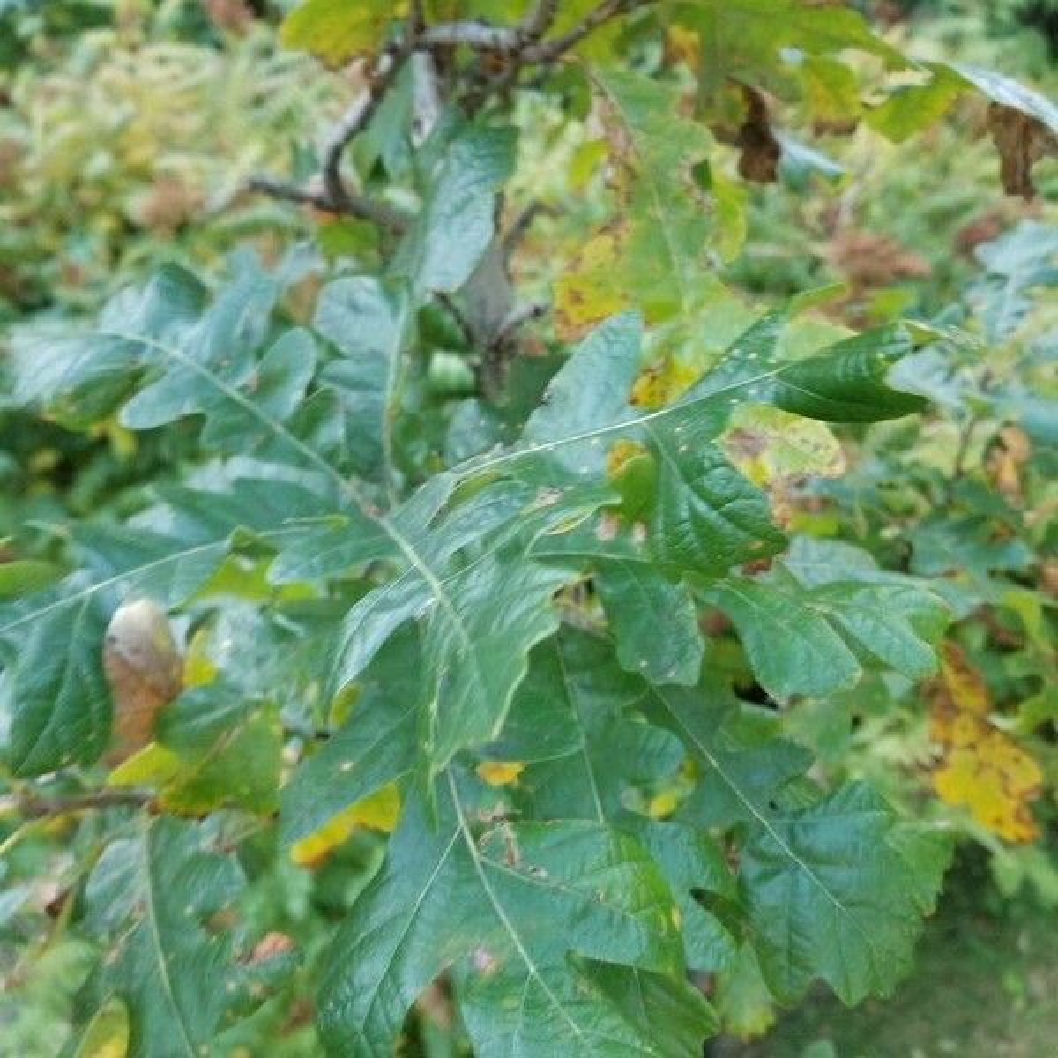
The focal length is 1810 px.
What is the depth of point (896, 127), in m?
0.718
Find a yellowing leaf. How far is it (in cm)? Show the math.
Position in the image: (979, 753)
Endpoints: (944, 646), (1016, 840)
Span in pixels = sqrt((1016 - 944)^2 + (840 - 646)^2) = 207 px
Actual span ≈ 9.5 cm
Depth = focal length * actual span / span in pixels = 1810 * 9.5 / 207 = 83.1 cm
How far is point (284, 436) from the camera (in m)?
0.648
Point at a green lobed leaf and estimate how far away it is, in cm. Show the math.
Position in the image: (164, 933)
Endpoints: (159, 819), (168, 1053)
Span in pixels = sqrt((168 - 159)^2 + (1053 - 819)^2) = 234 px
Actual span ≈ 7.7 cm
Depth = focal length * actual span / span in pixels = 1810 * 7.7 / 234 = 59.6 cm
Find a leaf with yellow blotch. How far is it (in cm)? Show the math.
Position in the image: (651, 214)
Endpoints: (648, 320), (669, 87)
Span in pixels = sqrt((669 - 648)^2 + (320 - 87)^2) = 234 px
Actual span ≈ 8.8 cm
Depth = focal length * actual span / span in pixels = 1810 * 8.8 / 234 = 68.1 cm
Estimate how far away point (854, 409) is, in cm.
52.8
